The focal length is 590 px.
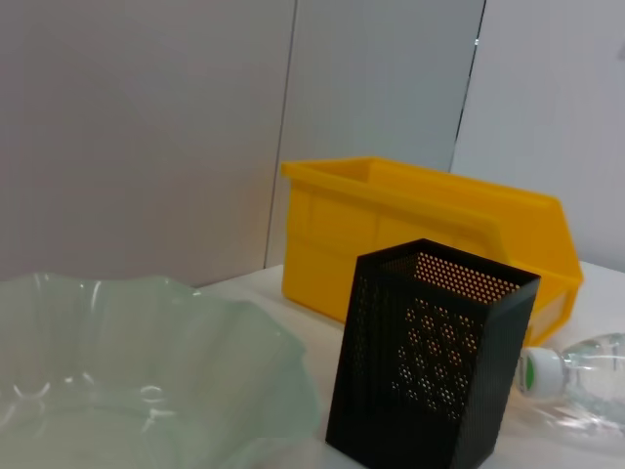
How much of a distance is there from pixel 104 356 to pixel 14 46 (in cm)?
18.3

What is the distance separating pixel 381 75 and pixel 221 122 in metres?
0.251

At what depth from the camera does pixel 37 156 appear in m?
0.362

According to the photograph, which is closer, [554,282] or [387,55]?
[554,282]

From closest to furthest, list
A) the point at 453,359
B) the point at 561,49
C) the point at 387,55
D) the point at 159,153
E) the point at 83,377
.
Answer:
1. the point at 453,359
2. the point at 83,377
3. the point at 159,153
4. the point at 387,55
5. the point at 561,49

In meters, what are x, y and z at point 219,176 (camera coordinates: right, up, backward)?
(-0.072, 0.050, -0.491)

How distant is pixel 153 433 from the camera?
319 millimetres

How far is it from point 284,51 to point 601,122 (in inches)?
18.53

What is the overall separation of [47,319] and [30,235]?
0.062m

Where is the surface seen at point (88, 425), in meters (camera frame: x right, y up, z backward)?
(-0.115, -0.100, -0.318)

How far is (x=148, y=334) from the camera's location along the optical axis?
1.184 ft

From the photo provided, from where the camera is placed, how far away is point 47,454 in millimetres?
293

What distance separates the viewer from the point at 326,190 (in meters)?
0.466

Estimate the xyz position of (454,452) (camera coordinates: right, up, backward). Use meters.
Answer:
(0.071, -0.103, -0.286)

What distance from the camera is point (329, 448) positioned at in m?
0.323

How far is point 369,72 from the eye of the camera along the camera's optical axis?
25.09 inches

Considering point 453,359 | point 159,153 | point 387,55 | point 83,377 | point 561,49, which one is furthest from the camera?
point 561,49

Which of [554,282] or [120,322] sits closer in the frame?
[120,322]

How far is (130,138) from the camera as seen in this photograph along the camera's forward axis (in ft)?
1.349

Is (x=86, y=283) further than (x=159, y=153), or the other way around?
(x=159, y=153)

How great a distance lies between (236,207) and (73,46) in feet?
0.653

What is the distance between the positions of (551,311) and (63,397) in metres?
0.336

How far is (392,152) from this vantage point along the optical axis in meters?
0.727
